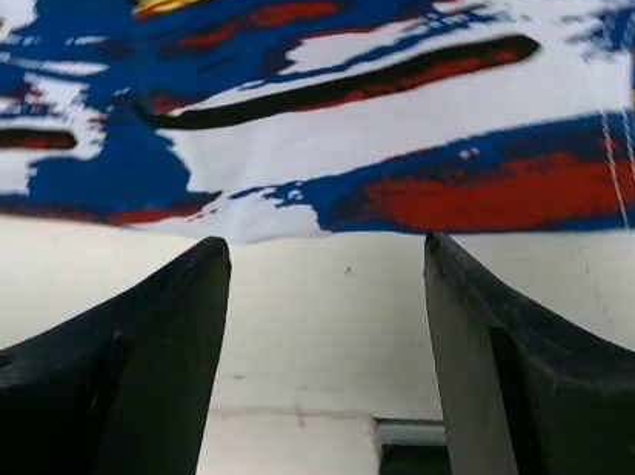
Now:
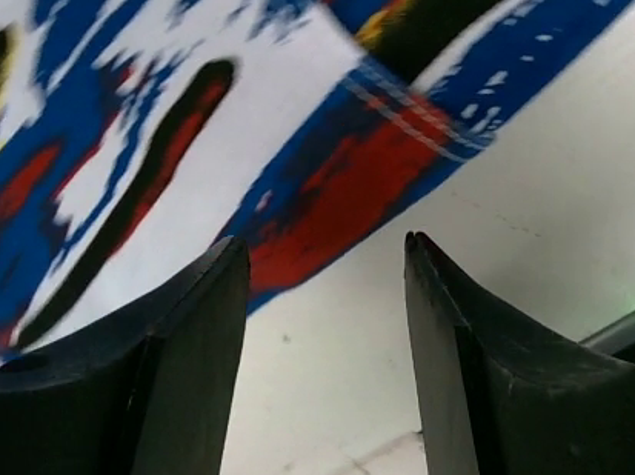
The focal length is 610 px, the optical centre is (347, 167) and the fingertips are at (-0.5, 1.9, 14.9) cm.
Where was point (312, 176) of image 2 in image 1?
[517, 160]
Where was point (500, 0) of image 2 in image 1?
out of view
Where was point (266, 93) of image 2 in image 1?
[541, 83]
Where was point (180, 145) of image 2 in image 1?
[442, 72]
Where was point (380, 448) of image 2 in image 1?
[332, 411]
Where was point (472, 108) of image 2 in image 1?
out of view
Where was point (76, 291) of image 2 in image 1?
[245, 115]
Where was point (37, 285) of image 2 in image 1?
[225, 89]
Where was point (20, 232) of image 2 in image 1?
[251, 42]
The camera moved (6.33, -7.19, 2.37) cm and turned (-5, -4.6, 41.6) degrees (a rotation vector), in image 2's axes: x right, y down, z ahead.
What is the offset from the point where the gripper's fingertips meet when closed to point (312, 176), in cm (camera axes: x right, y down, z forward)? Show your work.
Same point in image 1: (517, 160)
Lens distortion: small
Corrected for the turn = (517, 160) rotated by (5, 4.6, -41.6) degrees = (501, -23)
Shift in y = -23 - 176 = -199 px
Pixels from centre = -23 - 167 = -190 px
Depth = (focal length × move down - pixels from centre × move ahead) / shift = (610 × (-7.19) - (-190) × 2.37) / (-199) = (-4385.9 - (-450.3)) / (-199) = -3935.6 / (-199) = 19.8 cm
Right of the camera = (x - centre x) × depth / focal length = (312 - 347) × 19.8 / 610 = -1.1 cm
Down from the camera = (y - centre y) × depth / focal length = (176 - 167) × 19.8 / 610 = 0.3 cm
Offset = (right, down, depth) - fingertips = (-1.1, 0.3, 19.8) - (-0.5, 1.9, 14.9) = (-0.6, -1.6, 4.9) cm
Would the fingertips close on that exact spot? no
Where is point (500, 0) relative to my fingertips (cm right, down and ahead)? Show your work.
Same point in image 1: out of view, so can't triangulate
Depth by eye ≈ 15.7 cm
Right of the camera = (x - centre x) × depth / focal length = (500 - 347) × 15.7 / 610 = 3.9 cm
Down from the camera = (y - centre y) × depth / focal length = (0 - 167) × 15.7 / 610 = -4.3 cm
Offset = (right, down, depth) - fingertips = (3.9, -4.3, 15.7) - (-0.5, 1.9, 14.9) = (4.4, -6.2, 0.8) cm
Would the fingertips close on that exact spot? no
